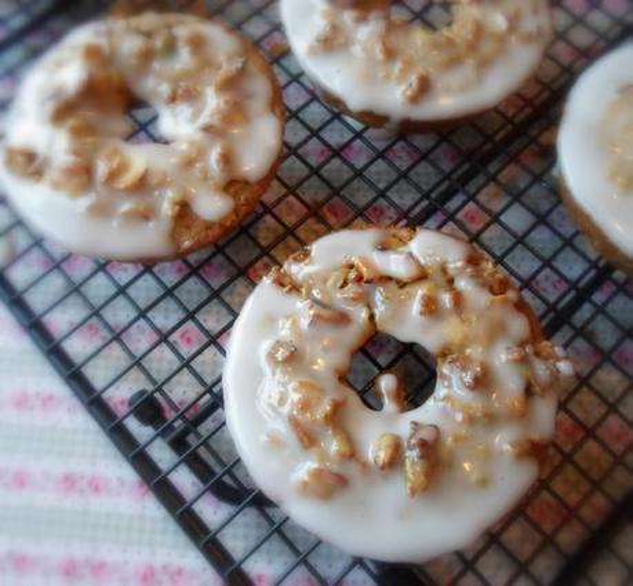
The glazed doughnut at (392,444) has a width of 8.4 cm.
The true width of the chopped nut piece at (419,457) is 0.8 cm.
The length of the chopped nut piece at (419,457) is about 1.7 cm.
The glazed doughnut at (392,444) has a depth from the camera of 31.2 cm.
